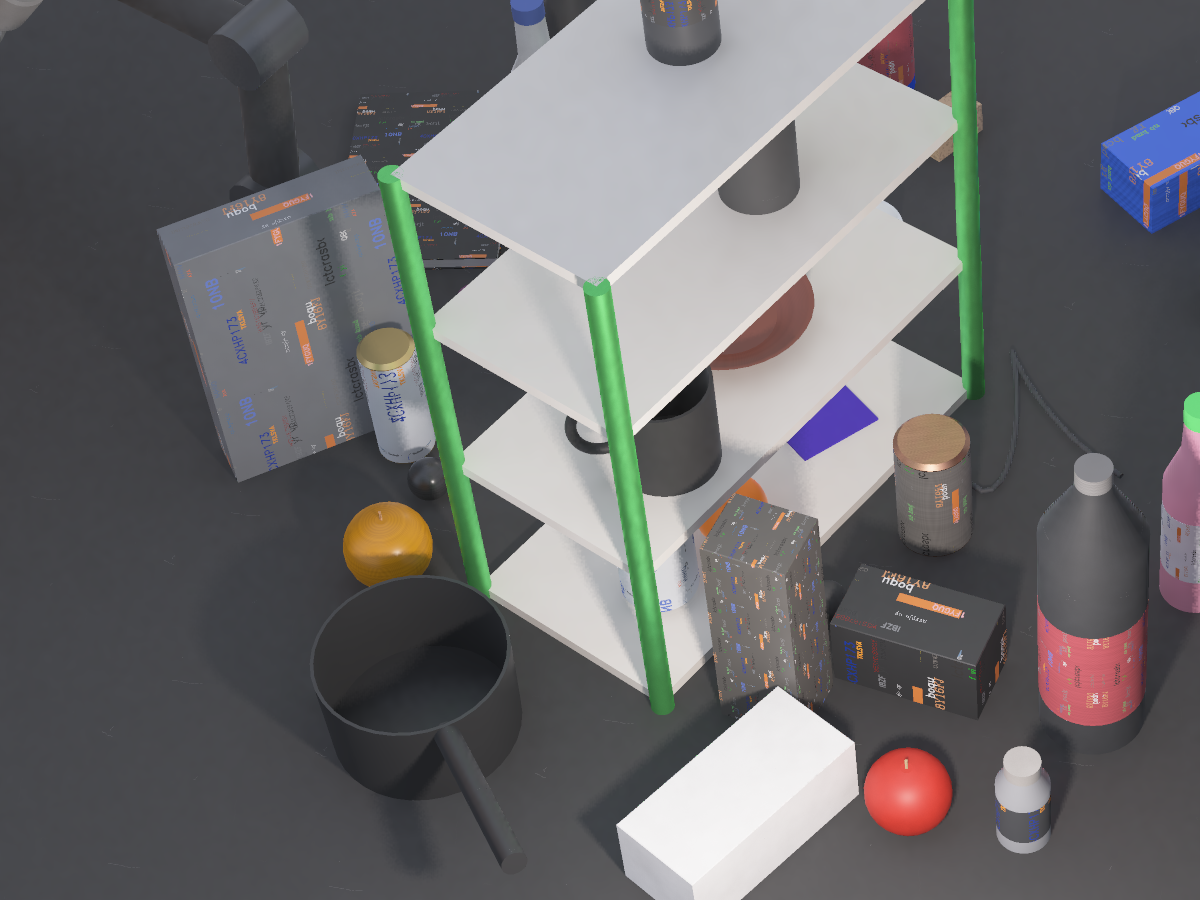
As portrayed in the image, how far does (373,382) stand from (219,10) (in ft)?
1.168

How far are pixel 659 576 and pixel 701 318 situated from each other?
28.8cm

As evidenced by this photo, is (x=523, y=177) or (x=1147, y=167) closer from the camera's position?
(x=523, y=177)

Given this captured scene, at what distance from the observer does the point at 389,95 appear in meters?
3.259

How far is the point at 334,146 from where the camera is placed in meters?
3.237

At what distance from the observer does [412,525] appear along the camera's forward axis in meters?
2.800

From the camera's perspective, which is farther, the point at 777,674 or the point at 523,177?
the point at 777,674

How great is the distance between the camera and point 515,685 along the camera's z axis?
8.820ft

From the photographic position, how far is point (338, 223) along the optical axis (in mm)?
2776

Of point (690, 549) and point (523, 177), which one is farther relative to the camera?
point (690, 549)

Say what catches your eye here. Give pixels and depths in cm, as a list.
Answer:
- box [287, 311]: 282.3 cm

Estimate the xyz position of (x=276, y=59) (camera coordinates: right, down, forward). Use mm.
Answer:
(-279, -336, 2747)

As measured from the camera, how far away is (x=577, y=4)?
309.0 centimetres

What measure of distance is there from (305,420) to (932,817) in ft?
2.367

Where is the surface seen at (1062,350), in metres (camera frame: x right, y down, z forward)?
(0.427, -0.092, 2.942)

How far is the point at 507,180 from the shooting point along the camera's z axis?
242.7 cm

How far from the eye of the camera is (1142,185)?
2998 millimetres

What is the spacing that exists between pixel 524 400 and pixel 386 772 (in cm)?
33.9
